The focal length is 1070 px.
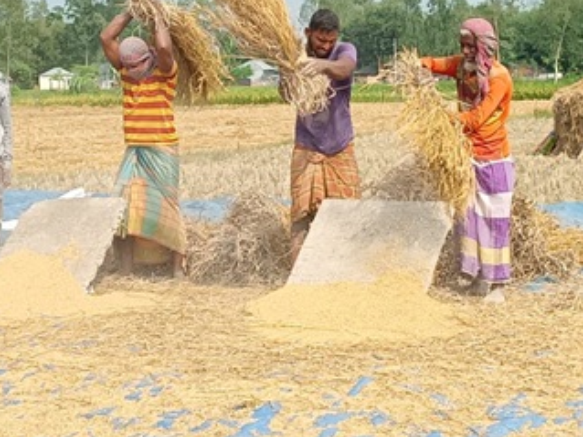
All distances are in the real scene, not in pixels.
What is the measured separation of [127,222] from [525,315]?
8.04 feet

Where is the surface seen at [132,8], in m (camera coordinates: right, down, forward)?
(-0.95, -1.25, 6.27)

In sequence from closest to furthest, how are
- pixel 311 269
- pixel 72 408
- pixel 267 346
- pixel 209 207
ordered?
pixel 72 408 → pixel 267 346 → pixel 311 269 → pixel 209 207

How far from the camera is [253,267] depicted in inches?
257

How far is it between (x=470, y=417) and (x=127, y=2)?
359 centimetres

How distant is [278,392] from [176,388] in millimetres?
406

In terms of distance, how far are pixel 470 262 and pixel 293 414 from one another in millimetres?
2351

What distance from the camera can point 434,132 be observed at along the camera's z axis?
5571mm

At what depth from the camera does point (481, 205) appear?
589 cm

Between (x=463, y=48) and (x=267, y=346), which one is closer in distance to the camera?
(x=267, y=346)

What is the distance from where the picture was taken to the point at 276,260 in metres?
6.61

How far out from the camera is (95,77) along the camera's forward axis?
190ft

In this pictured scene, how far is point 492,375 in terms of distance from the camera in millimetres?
4271

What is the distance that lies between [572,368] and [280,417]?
4.33ft

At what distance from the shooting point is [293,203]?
634 centimetres

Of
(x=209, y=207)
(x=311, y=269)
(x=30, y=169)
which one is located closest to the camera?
(x=311, y=269)

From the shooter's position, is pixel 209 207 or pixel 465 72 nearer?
pixel 465 72

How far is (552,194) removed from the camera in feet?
32.6

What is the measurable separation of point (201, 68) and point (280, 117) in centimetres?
2426

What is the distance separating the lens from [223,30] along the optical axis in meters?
6.14

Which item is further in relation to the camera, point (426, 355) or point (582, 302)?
point (582, 302)

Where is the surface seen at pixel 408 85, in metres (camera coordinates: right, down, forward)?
(0.61, -0.70, 5.60)

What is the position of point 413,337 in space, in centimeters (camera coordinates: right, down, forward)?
(56, 54, 495)
